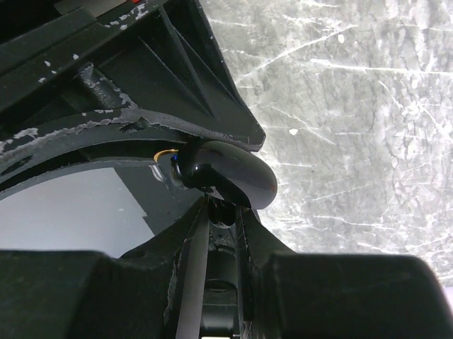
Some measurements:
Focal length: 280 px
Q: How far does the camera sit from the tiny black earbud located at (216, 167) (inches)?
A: 4.3
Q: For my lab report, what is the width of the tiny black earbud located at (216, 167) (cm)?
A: 2.3
